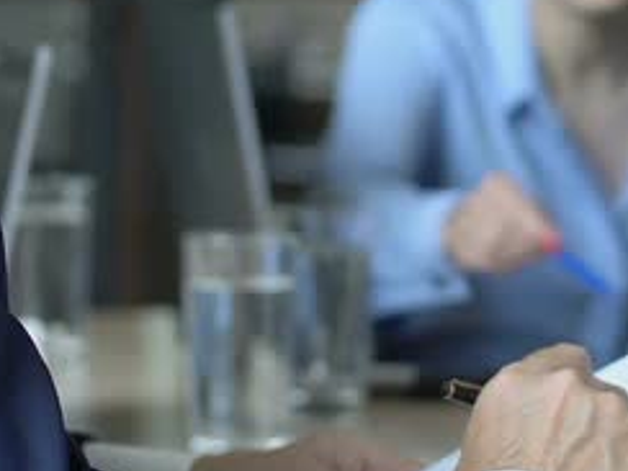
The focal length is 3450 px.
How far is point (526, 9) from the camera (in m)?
2.843
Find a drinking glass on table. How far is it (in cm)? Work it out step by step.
Position in the image: (240, 338)
Opposite edges: (240, 232), (243, 446)
Size in the image = √((243 - 240)² + (446 - 232)²) = 214 px
Physical size ≈ 14.1 cm
Distance = focal length × physical size / size in the image = 3450 × 14.1 / 214 = 227.3 cm
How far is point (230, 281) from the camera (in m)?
2.274
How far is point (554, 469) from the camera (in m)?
1.493
